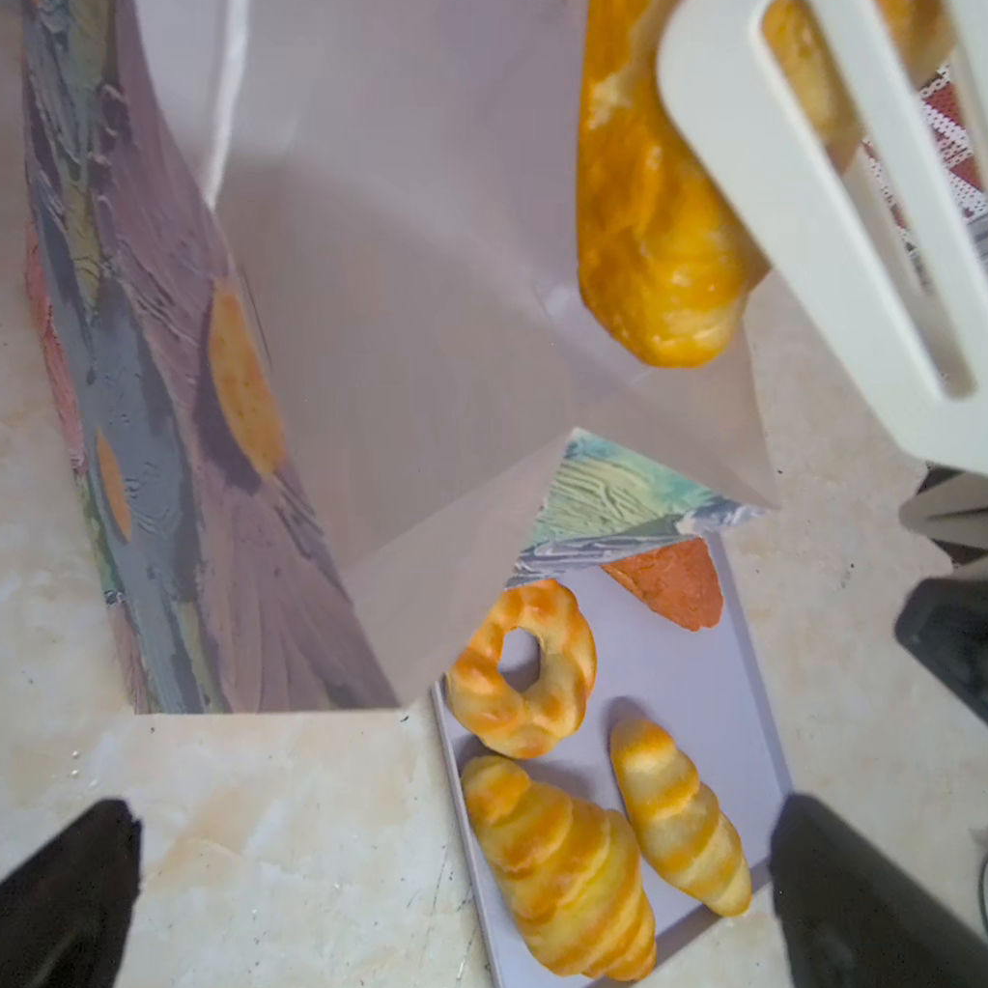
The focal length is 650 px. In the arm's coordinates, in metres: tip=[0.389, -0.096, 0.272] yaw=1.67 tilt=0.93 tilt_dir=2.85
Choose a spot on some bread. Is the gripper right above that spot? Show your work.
Bread: pixel (559, 848)
Going straight down, the gripper lands at: (195, 771)
Error right in the picture ~ 0.181 m
Error up in the picture ~ -0.039 m
Picture right, in the arm's axes = (cos(yaw), sin(yaw)) = (cos(1.67), sin(1.67)) = (-0.099, 0.995)
Picture up, in the arm's axes = (-sin(yaw), cos(yaw)) = (-0.995, -0.099)
Move = error right * picture right + error up * picture up = 0.181 * (-0.099, 0.995) + (-0.039) * (-0.995, -0.099) = (0.021, 0.184) m
New position = tip + move = (0.389, -0.096) + (0.021, 0.184) = (0.410, 0.088) m
Length of the move = sqrt(0.021**2 + 0.184**2) = 0.185 m
Lined up (within 0.02 m)? 0.185 >= 0.02, so no
